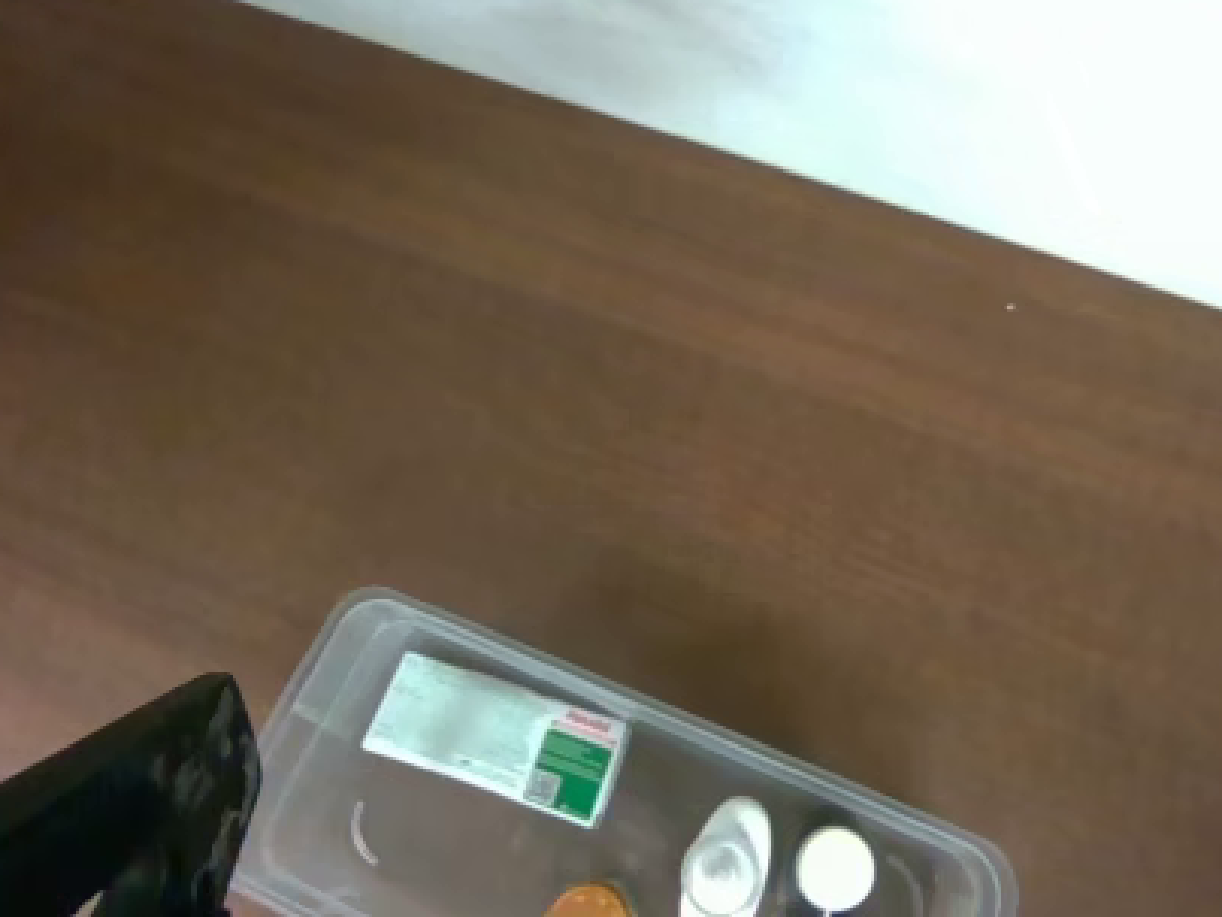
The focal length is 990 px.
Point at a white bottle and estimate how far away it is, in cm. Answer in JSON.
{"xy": [724, 867], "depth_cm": 38.3}
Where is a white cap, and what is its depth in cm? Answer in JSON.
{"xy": [833, 857], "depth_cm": 38.4}
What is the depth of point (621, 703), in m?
0.52
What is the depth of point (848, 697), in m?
0.52
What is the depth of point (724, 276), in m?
0.64
